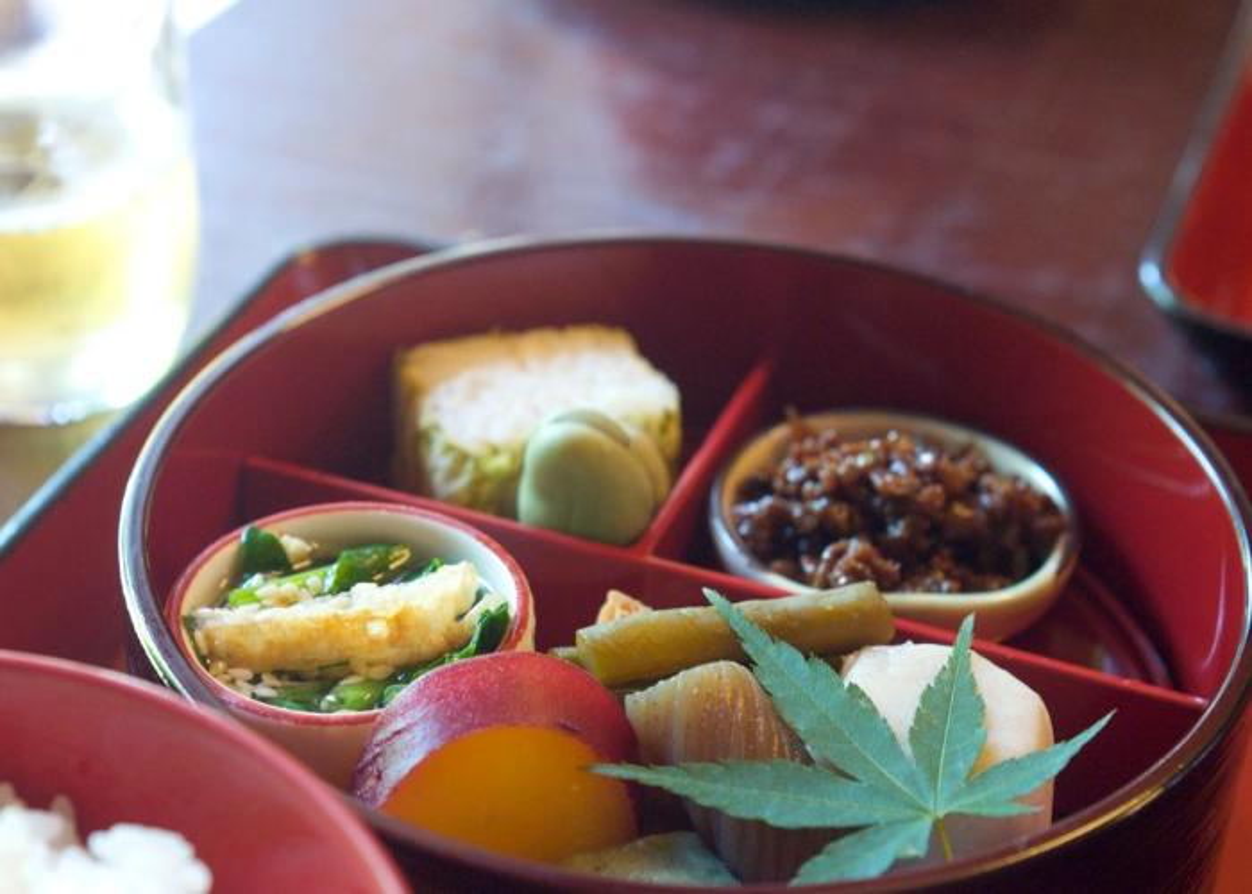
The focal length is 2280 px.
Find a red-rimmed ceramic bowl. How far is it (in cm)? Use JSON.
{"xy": [331, 539], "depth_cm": 34.8}
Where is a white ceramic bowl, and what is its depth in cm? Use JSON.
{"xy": [909, 603], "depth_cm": 35.6}
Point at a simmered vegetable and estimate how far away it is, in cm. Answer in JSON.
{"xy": [718, 640], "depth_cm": 31.7}
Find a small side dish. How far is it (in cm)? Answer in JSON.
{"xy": [900, 515], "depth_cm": 37.9}
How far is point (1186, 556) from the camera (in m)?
0.365
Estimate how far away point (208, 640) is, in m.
0.320
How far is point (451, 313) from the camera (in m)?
0.409
